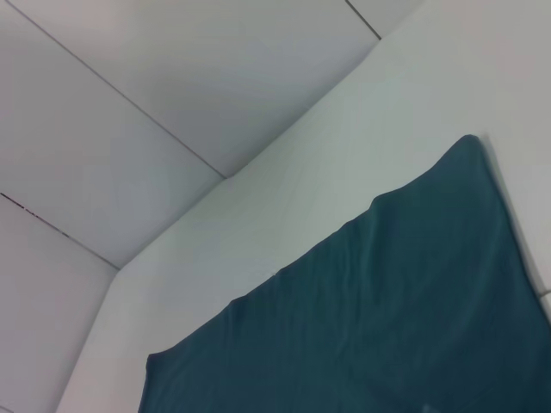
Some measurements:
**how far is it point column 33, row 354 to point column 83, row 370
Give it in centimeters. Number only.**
10.6

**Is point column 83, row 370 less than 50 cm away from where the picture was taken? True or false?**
False

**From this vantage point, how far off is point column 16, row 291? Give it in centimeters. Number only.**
103.8

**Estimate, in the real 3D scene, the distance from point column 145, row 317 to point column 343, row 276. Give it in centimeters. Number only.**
48.3

